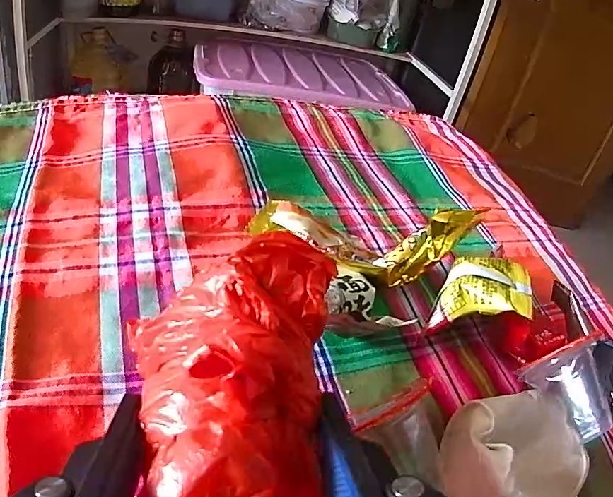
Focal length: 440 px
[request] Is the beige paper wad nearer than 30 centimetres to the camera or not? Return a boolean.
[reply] True
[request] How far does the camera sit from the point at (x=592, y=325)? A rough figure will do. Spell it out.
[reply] Twenty-five centimetres.
